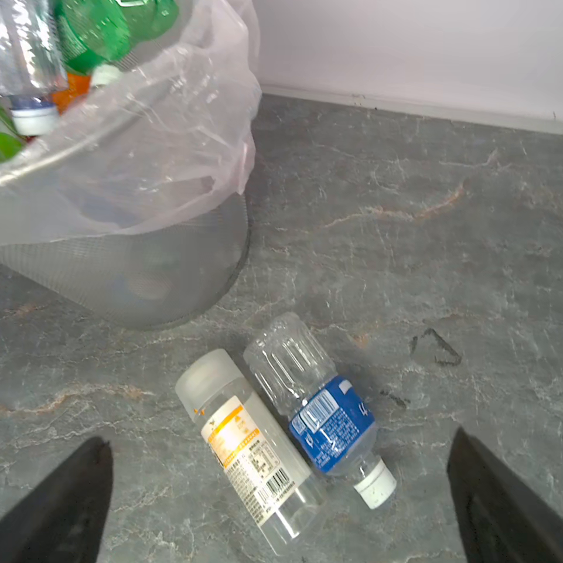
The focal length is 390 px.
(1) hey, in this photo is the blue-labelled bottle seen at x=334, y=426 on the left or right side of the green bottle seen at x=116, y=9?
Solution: Right.
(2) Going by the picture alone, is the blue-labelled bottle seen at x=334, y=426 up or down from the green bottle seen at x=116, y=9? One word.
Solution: Down.
